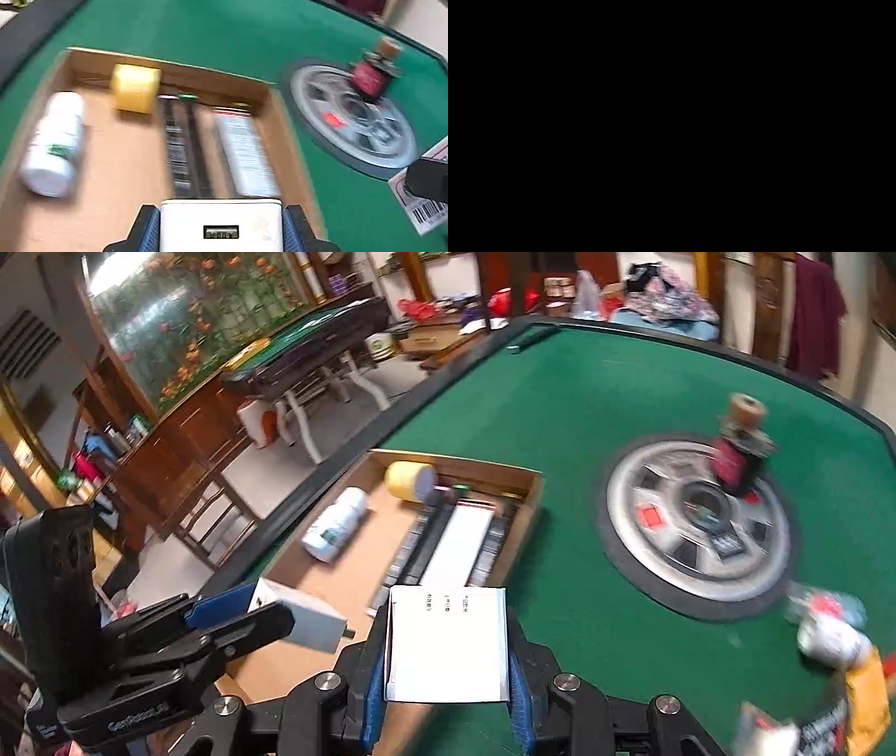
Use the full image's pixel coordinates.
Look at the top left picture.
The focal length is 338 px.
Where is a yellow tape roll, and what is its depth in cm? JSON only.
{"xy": [135, 87], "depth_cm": 26.6}
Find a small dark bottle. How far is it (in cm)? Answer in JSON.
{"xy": [373, 75], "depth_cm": 42.2}
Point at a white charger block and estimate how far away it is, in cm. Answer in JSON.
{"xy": [222, 231], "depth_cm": 11.0}
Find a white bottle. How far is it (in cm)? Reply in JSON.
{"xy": [55, 144], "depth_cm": 20.4}
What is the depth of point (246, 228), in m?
0.110
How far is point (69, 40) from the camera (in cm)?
34.5
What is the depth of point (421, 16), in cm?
175.9
